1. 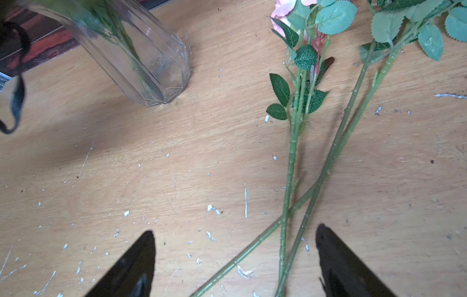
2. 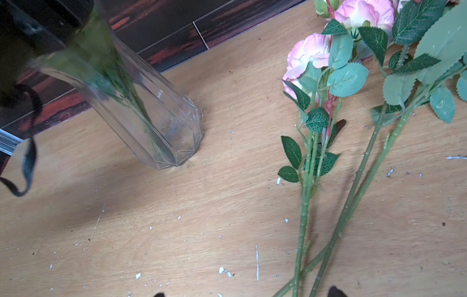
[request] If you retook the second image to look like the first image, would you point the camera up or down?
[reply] Down.
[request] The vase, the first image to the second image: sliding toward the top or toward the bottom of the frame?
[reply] Toward the bottom.
